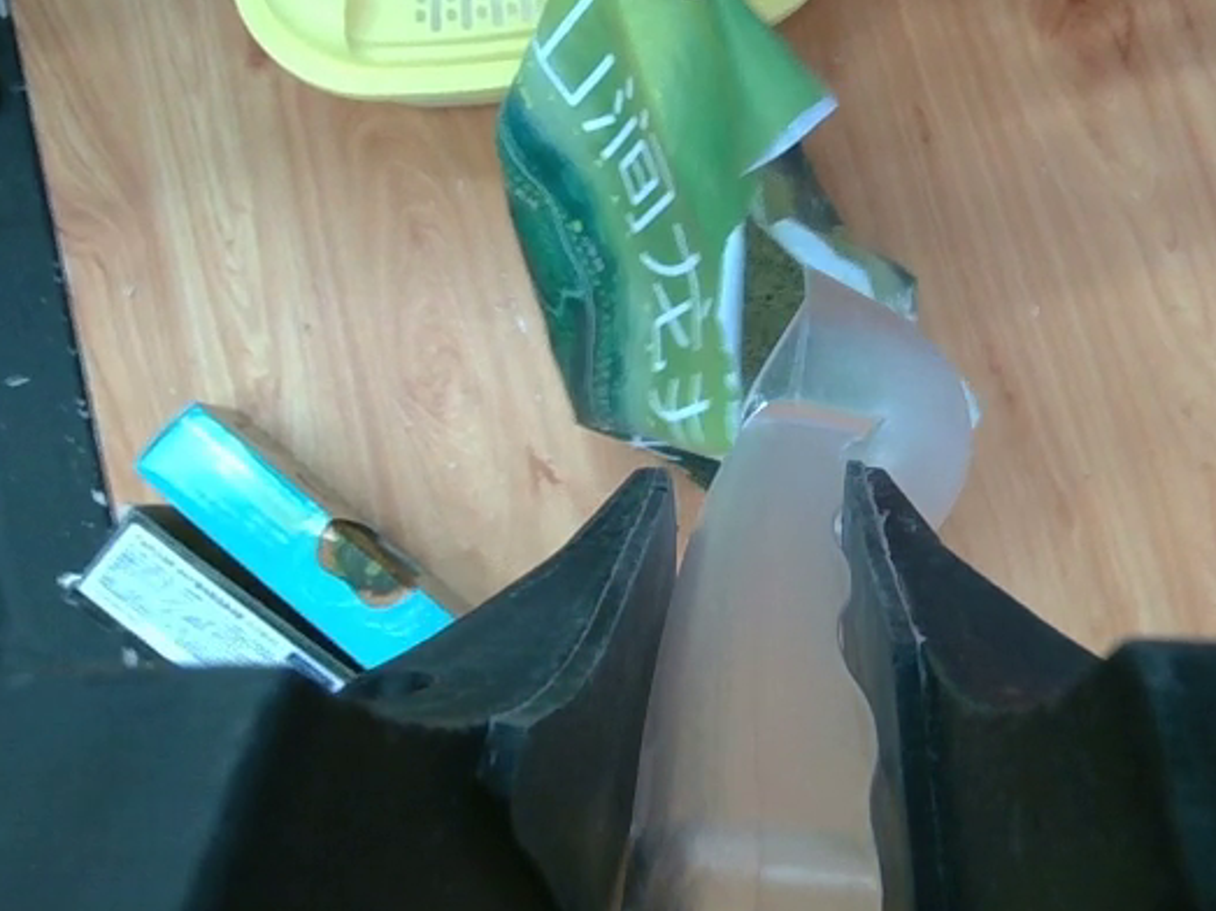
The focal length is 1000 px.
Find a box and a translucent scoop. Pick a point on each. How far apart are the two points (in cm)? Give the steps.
Box: pixel (242, 491), depth ≈ 43.8 cm
Translucent scoop: pixel (749, 833), depth ≈ 9.8 cm
Gap in the image plane ≈ 22.4 cm
Depth gap = 43.8 − 9.8 = 34.0 cm
Straight-line distance = √(gap in the image plane² + depth gap²) = √(22.4² + 34.0²) = 40.7 cm
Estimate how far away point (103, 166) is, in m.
0.502
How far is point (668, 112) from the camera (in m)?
0.305
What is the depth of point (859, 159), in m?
0.530
